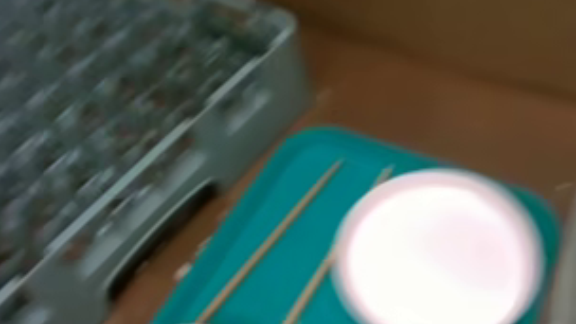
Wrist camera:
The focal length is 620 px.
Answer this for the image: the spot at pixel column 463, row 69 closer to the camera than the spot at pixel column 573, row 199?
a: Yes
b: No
b: No

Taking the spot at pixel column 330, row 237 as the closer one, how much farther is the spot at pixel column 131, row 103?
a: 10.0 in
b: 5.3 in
b: 5.3 in

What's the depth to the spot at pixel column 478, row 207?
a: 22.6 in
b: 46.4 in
a: 22.6 in

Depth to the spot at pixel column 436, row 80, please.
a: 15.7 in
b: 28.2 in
b: 28.2 in

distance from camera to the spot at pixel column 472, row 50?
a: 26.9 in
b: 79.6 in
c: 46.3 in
a: 26.9 in

